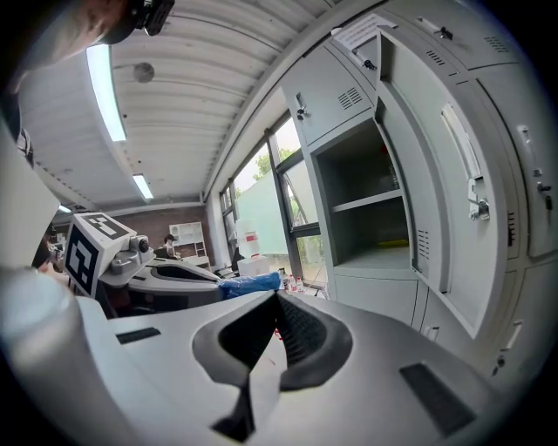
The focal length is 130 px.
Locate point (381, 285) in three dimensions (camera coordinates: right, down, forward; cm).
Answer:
(29.3, 17.2, 30.2)

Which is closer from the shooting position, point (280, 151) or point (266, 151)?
point (280, 151)

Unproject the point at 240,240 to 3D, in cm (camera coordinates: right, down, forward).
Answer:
(-44.2, 17.7, 146.5)

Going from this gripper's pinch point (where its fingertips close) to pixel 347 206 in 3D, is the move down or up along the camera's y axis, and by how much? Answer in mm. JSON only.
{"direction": "up", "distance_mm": 119}

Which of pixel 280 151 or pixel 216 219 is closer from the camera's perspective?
pixel 280 151

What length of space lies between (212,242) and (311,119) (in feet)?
14.270

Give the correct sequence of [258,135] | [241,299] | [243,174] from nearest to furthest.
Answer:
[241,299]
[258,135]
[243,174]

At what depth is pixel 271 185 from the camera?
185.9 cm

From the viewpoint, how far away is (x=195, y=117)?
139.8cm

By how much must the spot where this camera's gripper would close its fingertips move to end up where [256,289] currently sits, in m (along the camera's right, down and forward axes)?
(-0.020, 0.025, 0.044)

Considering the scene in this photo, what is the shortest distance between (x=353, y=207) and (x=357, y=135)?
24.1 cm

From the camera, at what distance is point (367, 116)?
0.869 ft

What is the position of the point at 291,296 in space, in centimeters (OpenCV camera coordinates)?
(1.0, 5.5, 9.4)

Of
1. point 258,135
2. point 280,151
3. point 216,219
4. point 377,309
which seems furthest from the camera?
point 216,219

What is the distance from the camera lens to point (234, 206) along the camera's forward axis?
294.8cm

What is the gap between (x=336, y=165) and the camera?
0.600 metres

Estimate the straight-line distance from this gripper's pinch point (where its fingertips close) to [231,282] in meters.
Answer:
0.060

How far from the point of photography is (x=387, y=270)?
291 millimetres

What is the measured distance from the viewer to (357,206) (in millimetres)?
392

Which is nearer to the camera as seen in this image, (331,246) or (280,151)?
(331,246)

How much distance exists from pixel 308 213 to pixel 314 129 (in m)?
1.084

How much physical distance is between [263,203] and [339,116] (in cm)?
179.4

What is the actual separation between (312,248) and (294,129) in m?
1.468

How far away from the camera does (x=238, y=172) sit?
2669 millimetres

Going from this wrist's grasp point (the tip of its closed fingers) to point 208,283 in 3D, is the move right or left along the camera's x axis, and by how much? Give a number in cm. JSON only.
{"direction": "left", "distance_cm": 7.2}

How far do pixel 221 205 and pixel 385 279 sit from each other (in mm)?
3959

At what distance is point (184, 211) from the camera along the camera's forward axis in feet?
12.175
